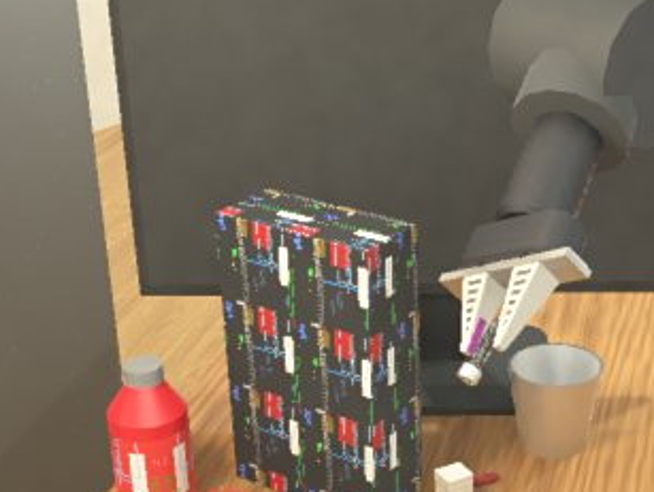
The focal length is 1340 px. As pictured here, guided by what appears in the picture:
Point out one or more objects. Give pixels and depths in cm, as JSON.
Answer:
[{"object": "bottle", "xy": [150, 446], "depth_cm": 102.0}, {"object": "cup", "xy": [554, 407], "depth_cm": 107.8}, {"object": "box", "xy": [322, 352], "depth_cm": 99.7}, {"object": "block", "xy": [454, 488], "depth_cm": 103.3}]

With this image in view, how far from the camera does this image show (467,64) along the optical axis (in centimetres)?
114.1

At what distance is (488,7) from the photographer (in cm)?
112.1

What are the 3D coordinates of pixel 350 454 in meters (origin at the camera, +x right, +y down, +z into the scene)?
(0.017, 0.158, 1.015)

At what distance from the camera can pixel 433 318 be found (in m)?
1.245

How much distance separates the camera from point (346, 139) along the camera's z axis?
1175mm

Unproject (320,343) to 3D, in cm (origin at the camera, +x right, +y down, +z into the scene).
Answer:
(-0.5, 7.3, 99.5)

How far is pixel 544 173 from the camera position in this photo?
789 mm

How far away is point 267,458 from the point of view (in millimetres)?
1076

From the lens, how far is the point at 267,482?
3.560 ft

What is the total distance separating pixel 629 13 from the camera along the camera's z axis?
2.603 feet
